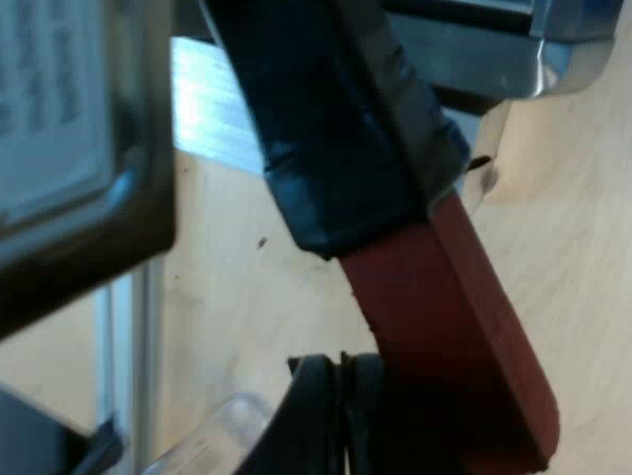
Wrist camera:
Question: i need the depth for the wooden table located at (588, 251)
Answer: 27.1 centimeters

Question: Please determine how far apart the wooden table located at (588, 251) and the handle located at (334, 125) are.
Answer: 21.4 centimeters

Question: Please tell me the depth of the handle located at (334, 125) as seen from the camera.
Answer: 9.0 centimeters

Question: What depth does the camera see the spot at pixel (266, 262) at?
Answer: 34.6 centimeters

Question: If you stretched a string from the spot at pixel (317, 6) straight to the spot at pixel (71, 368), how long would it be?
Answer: 42.5 centimeters

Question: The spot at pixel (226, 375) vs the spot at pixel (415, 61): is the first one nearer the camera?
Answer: no

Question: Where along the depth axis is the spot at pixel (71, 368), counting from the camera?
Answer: 45.5 centimeters

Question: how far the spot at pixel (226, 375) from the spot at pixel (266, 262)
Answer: 8.7 centimeters

